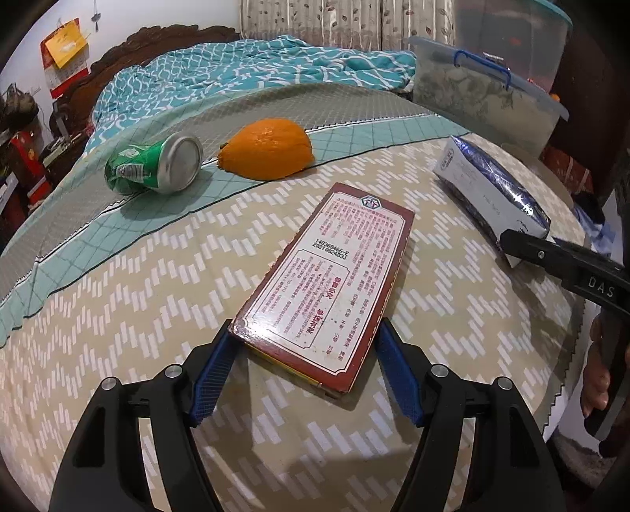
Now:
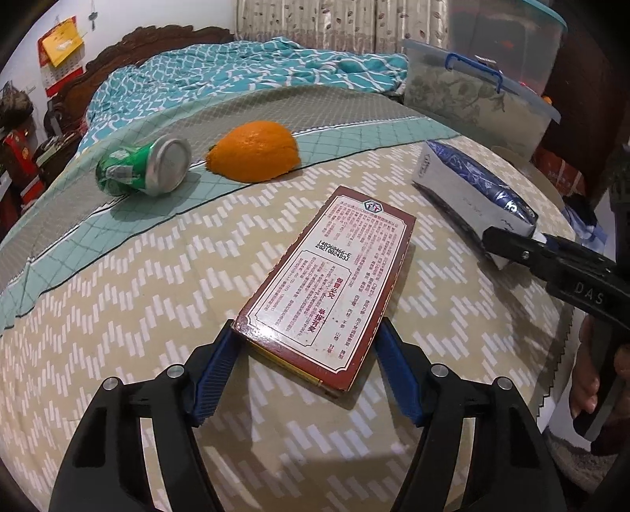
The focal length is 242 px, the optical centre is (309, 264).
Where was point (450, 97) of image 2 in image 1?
[458, 94]
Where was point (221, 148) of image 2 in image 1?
[234, 146]
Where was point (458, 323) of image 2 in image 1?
[474, 322]
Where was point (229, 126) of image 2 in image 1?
[239, 124]
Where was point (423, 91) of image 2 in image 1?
[431, 88]
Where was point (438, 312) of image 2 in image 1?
[454, 311]
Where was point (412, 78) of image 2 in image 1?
[420, 75]
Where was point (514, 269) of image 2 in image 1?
[527, 268]
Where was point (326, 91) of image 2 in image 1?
[335, 89]
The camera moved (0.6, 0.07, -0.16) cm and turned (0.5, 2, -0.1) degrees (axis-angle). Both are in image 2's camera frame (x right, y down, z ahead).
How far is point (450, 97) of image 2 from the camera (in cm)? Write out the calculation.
Match in image 1: (458, 94)
Lens distortion: too large to triangulate
Depth ~ 43.1 cm
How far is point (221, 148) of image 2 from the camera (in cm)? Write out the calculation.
Match in image 1: (234, 146)
Lens distortion: too large to triangulate
Depth ~ 20.1 cm
